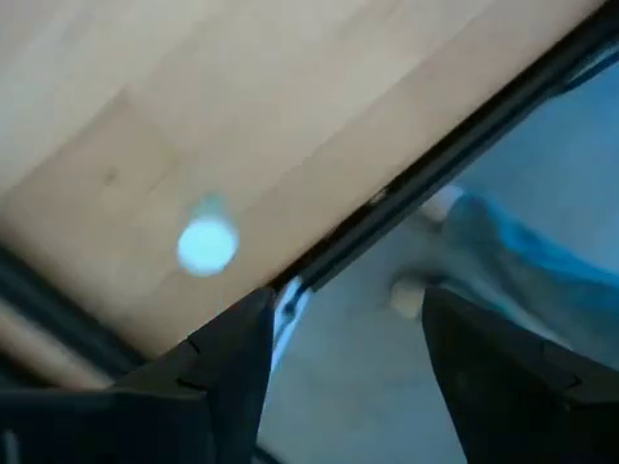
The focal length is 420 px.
Say which is nearer to the lens: pixel column 286, row 302 or pixel column 68, row 233.
pixel column 68, row 233
From the viewpoint of this shot, is pixel column 293, row 145 under 50 cm away? True or false?
true
Which one is more distant from the lens: pixel column 325, row 428 or pixel column 442, row 23?
pixel column 325, row 428
Are the camera and pixel column 444, row 36 separated by more than 10 cm? True or false?
true
How far from the camera would you say pixel column 436, row 321 is (cm)?
8.6 cm
Measure pixel column 442, row 23 to pixel column 286, row 302, straight line. Measure in cm.
20.3 cm
